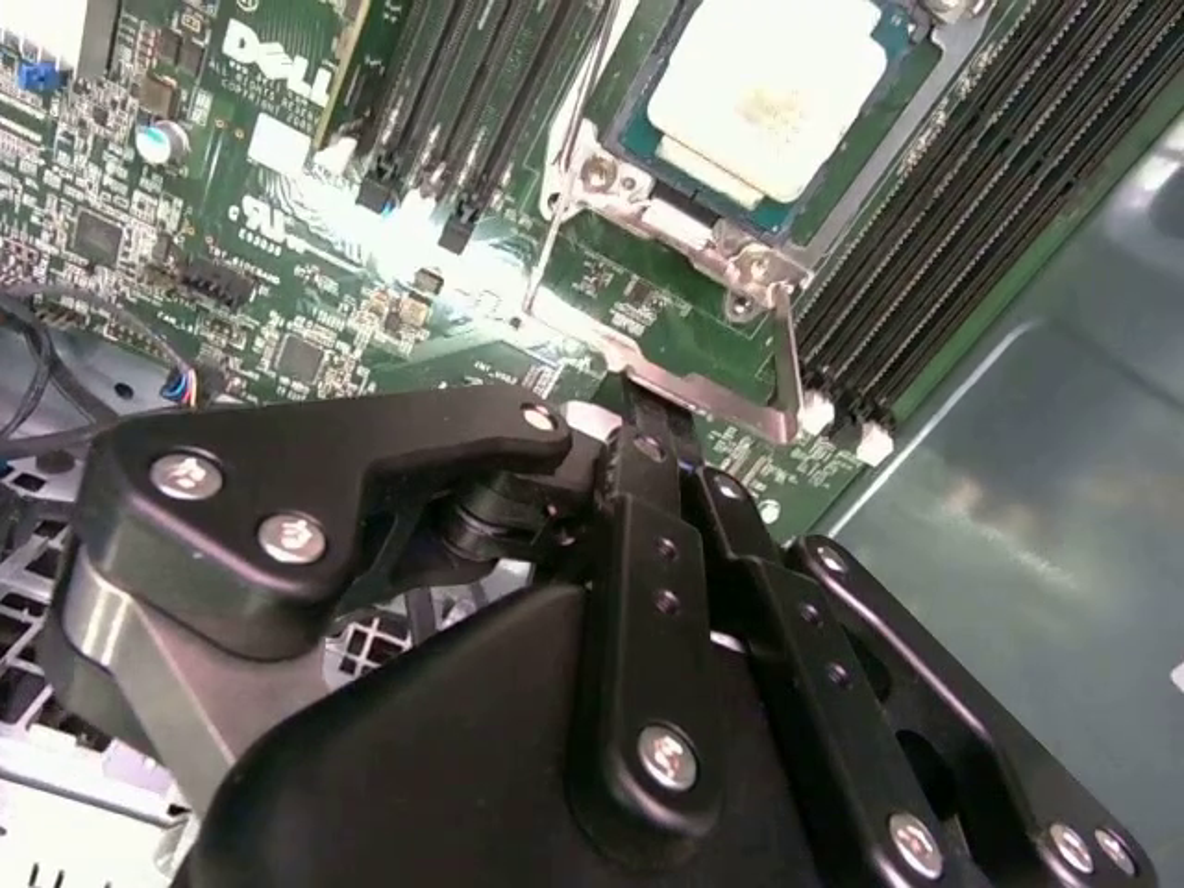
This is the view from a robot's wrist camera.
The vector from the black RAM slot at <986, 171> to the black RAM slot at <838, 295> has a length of 1.8 inches.
